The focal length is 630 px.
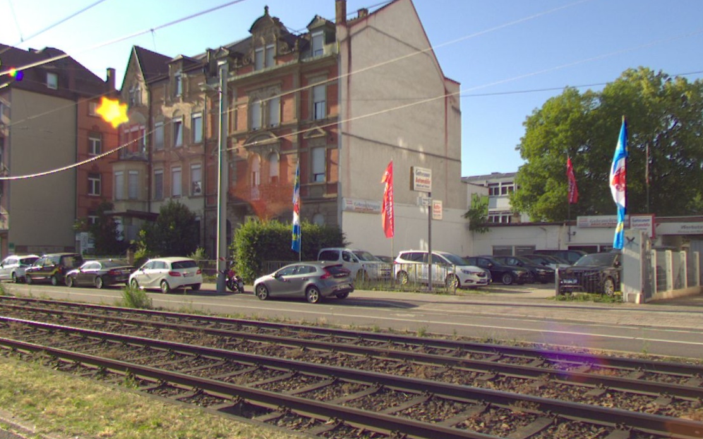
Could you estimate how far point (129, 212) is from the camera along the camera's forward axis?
41695 mm

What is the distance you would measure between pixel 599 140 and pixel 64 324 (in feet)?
159

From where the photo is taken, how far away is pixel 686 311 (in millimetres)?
18165

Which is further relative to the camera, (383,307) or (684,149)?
(684,149)

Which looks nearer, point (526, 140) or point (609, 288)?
point (609, 288)

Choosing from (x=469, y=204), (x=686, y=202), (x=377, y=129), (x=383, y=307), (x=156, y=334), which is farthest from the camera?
(x=686, y=202)

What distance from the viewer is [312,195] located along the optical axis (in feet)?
123

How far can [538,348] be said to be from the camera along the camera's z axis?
9.83 metres

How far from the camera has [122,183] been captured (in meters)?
48.1

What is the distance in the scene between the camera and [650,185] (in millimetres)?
61831

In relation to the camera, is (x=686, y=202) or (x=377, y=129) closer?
(x=377, y=129)

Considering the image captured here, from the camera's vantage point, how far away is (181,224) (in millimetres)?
41285

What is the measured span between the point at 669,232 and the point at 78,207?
1821 inches

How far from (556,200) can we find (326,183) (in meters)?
27.0

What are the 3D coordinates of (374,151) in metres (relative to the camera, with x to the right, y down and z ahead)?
(1.38, -4.08, 38.78)

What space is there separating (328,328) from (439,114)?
34286mm

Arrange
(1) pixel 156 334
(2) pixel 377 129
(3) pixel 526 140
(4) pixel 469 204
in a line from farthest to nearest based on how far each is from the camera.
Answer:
(3) pixel 526 140, (4) pixel 469 204, (2) pixel 377 129, (1) pixel 156 334

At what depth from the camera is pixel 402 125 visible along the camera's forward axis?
136 ft

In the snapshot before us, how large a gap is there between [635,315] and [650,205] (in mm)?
46795

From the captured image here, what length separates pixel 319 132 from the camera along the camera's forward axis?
37131 mm

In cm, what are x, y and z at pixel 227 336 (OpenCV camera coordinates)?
(-222, 204, 1116)

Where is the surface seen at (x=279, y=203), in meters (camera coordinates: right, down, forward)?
(-4.39, -0.95, 38.29)

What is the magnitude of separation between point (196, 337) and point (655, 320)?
1234cm
